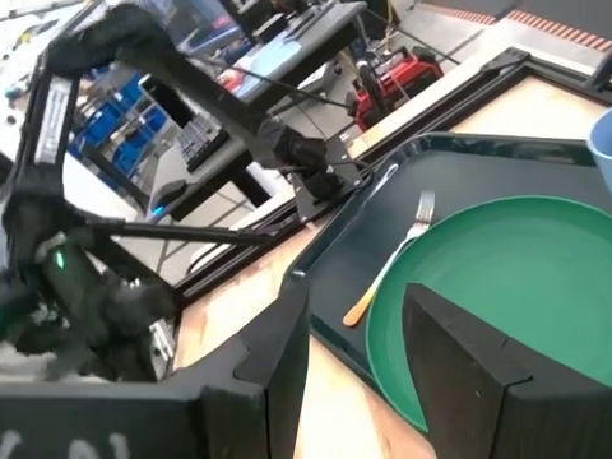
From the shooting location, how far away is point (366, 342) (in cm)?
41.8

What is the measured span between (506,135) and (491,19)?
9.580ft

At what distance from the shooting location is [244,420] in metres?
0.051

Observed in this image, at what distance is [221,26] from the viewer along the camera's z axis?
1.130 metres

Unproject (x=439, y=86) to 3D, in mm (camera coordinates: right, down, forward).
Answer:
(247, -266, 755)

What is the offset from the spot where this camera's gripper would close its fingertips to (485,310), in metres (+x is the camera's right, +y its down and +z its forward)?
(0.163, 0.060, 0.290)

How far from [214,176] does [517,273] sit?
81.9cm

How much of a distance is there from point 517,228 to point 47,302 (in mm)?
520

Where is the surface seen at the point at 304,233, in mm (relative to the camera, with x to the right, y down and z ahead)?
(-3, 8, 706)

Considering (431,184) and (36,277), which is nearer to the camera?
(36,277)

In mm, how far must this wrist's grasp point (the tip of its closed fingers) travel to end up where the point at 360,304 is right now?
410

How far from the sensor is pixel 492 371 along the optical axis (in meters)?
0.060

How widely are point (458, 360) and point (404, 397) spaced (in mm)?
339

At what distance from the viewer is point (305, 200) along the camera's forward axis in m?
0.720

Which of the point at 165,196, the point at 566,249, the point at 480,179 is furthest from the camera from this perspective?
the point at 165,196

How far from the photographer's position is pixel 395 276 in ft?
1.515

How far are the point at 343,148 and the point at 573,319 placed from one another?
0.505 m

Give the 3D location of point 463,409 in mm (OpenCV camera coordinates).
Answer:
(27, 31, 69)

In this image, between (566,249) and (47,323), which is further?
(47,323)

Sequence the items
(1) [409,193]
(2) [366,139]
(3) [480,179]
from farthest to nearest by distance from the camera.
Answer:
1. (2) [366,139]
2. (1) [409,193]
3. (3) [480,179]

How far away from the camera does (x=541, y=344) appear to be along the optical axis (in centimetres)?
34.5

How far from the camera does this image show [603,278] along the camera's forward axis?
341mm

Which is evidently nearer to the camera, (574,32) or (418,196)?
(418,196)

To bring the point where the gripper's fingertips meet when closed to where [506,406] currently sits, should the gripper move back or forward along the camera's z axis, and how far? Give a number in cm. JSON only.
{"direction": "back", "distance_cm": 5.4}

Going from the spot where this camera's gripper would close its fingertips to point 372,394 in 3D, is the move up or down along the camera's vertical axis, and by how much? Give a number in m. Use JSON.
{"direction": "down", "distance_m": 0.150}

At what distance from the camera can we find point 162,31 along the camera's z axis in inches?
19.92

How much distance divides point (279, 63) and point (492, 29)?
2.402 metres
